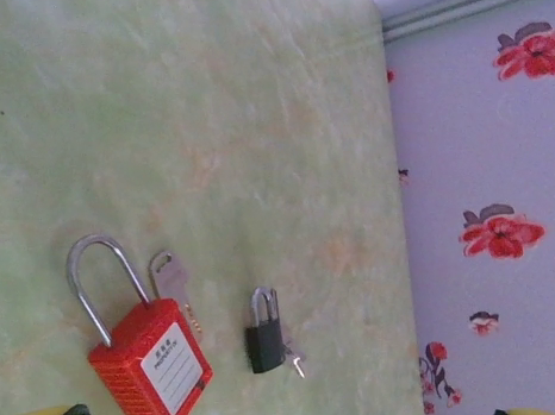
Operator: Teleop here, how wide is the ribbed red padlock so I can set the jaws, in m? Reply in plain English.
Robot: Roughly 0.041 metres.
Operator: How long is the ribbed red padlock, as best you can tell, in m? Reply in plain English.
Robot: 0.084 metres end to end.
Operator: depth from camera for the silver key at (169,276)
I need it in m. Reply in plain English.
Robot: It's 0.230 metres away.
Operator: Which object lies further away from the lens, the black-headed key at (266,346) or the mottled table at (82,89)? Reply in plain English.
Robot: That would be the black-headed key.
Operator: What's the camera's distance to the ribbed red padlock, in m? Reply in plain English.
Robot: I'd estimate 0.185 metres.
